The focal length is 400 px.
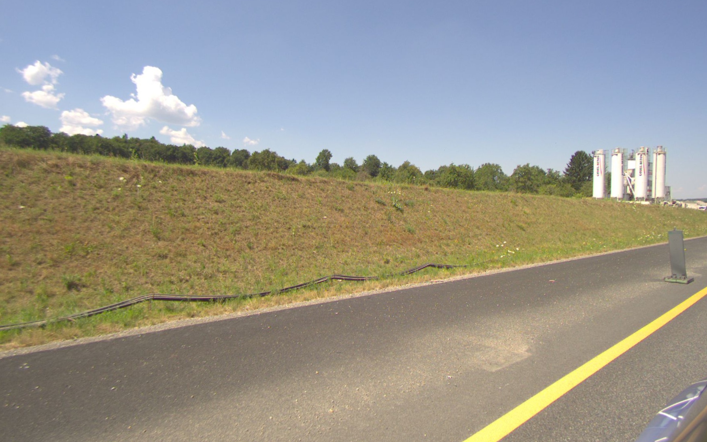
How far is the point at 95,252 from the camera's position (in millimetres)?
8568

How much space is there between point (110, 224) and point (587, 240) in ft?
79.1

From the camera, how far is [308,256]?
37.7 feet

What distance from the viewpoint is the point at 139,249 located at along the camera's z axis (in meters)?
9.13

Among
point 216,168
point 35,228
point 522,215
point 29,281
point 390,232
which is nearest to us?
point 29,281

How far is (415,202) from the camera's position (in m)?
18.3

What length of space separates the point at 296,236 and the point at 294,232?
169mm

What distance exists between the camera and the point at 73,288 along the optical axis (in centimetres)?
760

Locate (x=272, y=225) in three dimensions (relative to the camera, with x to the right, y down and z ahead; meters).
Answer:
(-2.46, 0.12, 12.17)

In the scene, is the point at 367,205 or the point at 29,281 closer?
the point at 29,281

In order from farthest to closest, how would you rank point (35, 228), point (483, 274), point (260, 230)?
point (260, 230) → point (483, 274) → point (35, 228)

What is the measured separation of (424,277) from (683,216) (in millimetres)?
56888

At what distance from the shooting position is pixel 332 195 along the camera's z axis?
15600mm

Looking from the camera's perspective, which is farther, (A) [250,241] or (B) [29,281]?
(A) [250,241]

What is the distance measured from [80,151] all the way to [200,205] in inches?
155

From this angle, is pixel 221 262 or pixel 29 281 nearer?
pixel 29 281

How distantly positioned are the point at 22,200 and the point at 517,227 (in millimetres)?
20275

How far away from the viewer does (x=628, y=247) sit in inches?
791

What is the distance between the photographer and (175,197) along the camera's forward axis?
11.4 meters

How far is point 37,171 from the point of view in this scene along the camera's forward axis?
994cm

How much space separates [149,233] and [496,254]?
12523 millimetres

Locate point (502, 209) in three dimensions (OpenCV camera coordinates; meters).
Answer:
(8.49, -0.60, 22.94)

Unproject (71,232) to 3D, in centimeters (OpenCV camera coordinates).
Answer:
(-620, 24, 874)
